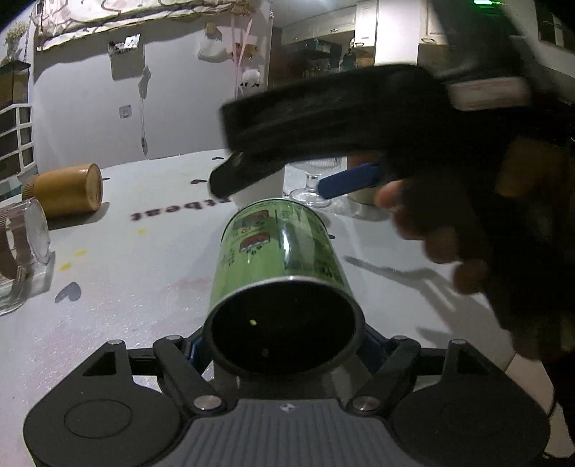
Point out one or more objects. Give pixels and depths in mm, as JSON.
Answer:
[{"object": "white table", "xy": [144, 287], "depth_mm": 194}, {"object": "green printed cup", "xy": [284, 266], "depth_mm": 104}]

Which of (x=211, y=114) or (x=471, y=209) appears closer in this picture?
(x=471, y=209)

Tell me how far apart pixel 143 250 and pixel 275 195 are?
159 millimetres

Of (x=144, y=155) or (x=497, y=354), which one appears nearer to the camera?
(x=497, y=354)

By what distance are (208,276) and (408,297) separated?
166 millimetres

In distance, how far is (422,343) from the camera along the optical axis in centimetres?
16.6

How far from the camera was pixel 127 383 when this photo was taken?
6.1 cm

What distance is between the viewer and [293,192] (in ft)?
1.231

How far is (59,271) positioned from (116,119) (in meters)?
1.049

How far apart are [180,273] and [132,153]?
3.604 ft

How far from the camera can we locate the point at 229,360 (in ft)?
0.369

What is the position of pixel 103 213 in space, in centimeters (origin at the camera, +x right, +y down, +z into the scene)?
(-25.0, -6.6, 30.2)

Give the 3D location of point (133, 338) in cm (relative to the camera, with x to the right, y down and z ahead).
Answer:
(-10.0, 5.0, 15.1)

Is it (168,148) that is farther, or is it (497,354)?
(168,148)

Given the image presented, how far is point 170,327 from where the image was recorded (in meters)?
0.165

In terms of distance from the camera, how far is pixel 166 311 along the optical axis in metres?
0.175

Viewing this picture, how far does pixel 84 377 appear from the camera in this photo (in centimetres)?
5.9

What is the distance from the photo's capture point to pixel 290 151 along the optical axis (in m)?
0.094
